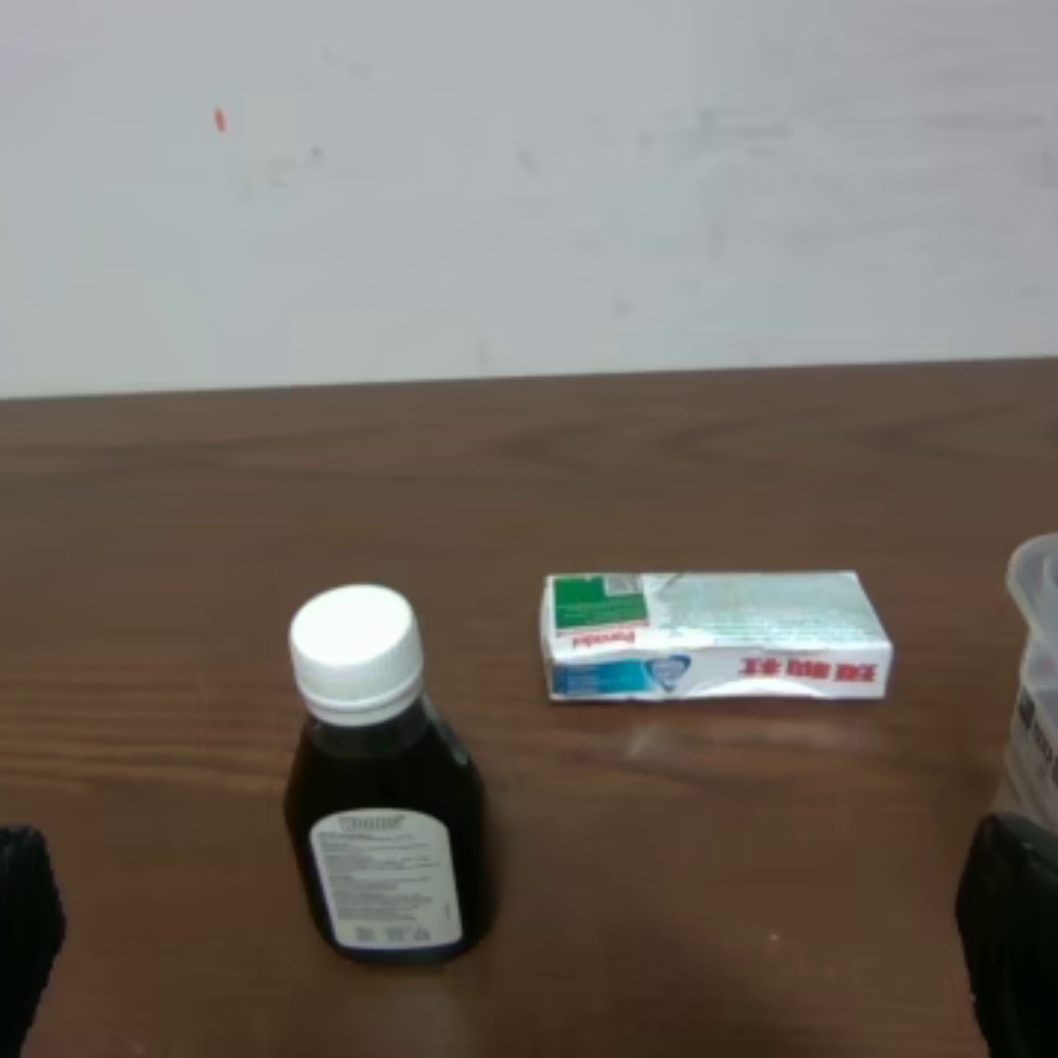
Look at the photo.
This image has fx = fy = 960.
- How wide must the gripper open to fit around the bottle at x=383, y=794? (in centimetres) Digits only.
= 4.7
